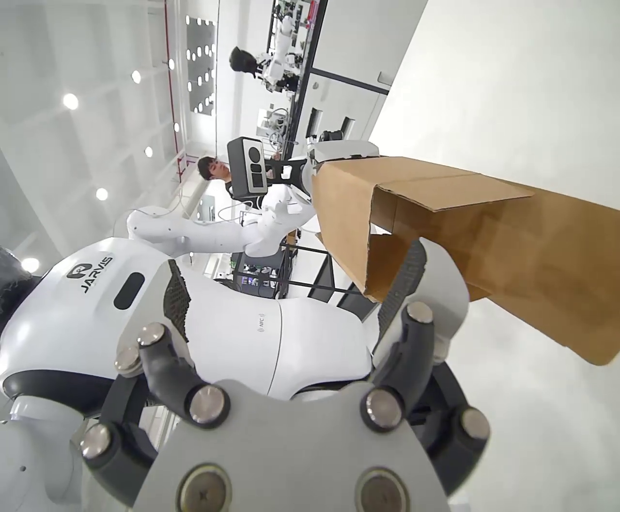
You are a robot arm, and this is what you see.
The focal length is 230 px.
What's the distance to the point at <65, 44> from the camera position?
A: 12.97 m
B: 1.38 m
C: 6.14 m
D: 2.91 m
D
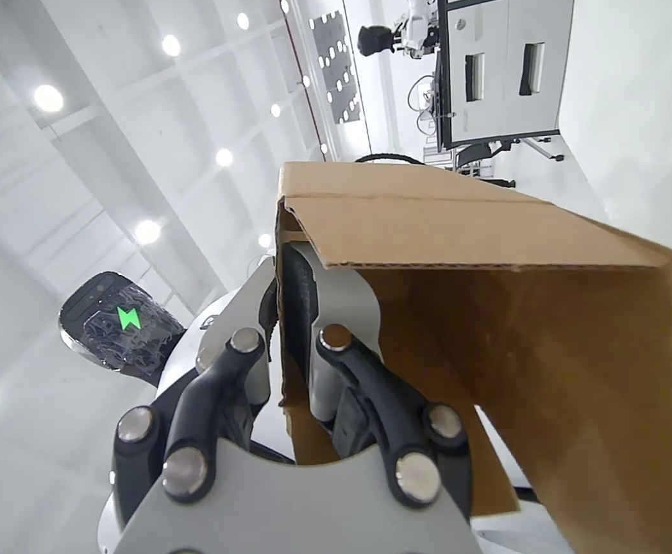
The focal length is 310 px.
What's the distance to the point at <124, 389> from the camera position?
A: 5.67 m
B: 3.12 m
B
